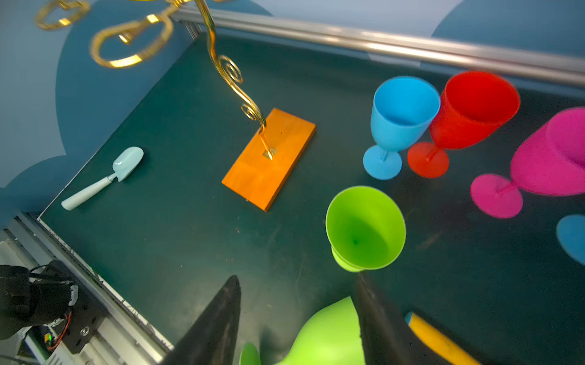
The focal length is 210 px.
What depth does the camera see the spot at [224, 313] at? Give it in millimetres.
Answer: I'd say 73 millimetres.
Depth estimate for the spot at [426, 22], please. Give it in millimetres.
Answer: Depth: 446 millimetres.
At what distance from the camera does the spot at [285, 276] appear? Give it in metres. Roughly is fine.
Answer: Depth: 0.37 metres.
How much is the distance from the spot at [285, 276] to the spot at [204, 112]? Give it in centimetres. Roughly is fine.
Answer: About 45 centimetres, straight-line.
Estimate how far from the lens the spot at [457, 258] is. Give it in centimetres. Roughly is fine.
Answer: Roughly 33 centimetres.
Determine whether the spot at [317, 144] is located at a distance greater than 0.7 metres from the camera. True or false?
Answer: false
